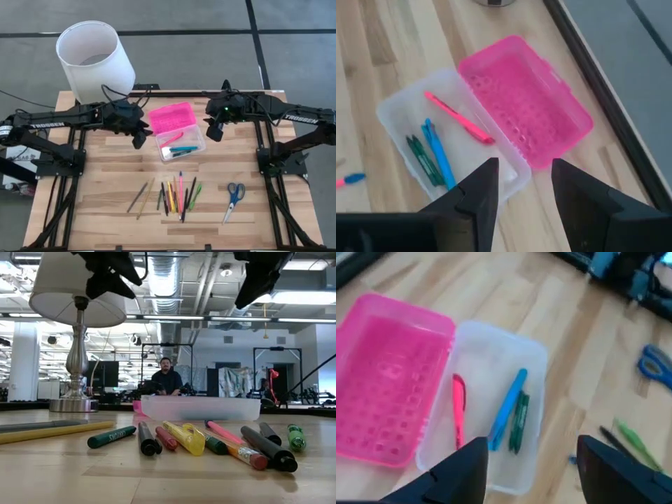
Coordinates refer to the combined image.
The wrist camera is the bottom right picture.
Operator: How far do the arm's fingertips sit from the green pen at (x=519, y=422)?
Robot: 0.268 m
